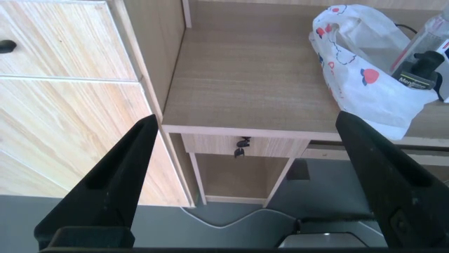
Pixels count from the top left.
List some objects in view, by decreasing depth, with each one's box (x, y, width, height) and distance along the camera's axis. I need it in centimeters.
white plastic bag: [309, 5, 129, 135]; 58.9 cm
wooden drawer cabinet: [182, 134, 121, 23]; 53.5 cm
clear pump bottle: [389, 5, 60, 68]; 37.2 cm
wooden drawer cabinet: [0, 1, 138, 80]; 30.5 cm

